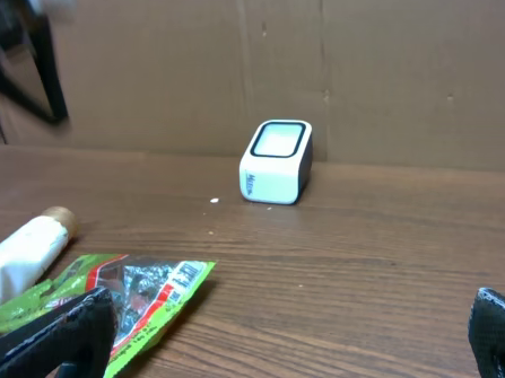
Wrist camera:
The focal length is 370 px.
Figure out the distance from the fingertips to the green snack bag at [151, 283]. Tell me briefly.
Something like 29.8 cm.
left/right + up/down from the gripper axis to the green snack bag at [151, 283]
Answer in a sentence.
You'd move 13.5 cm to the left and 17.2 cm down.
